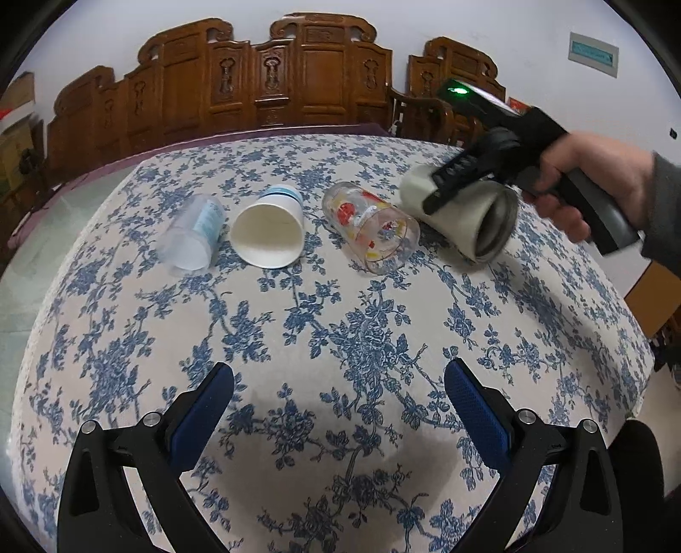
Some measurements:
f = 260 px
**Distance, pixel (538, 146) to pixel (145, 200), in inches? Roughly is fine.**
21 inches.

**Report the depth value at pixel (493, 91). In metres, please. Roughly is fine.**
1.05 metres.

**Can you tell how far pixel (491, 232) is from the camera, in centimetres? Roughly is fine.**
26 centimetres.

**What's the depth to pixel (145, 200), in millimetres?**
340 millimetres.

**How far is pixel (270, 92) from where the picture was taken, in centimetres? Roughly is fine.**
95 centimetres.

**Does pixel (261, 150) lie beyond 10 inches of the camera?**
Yes.

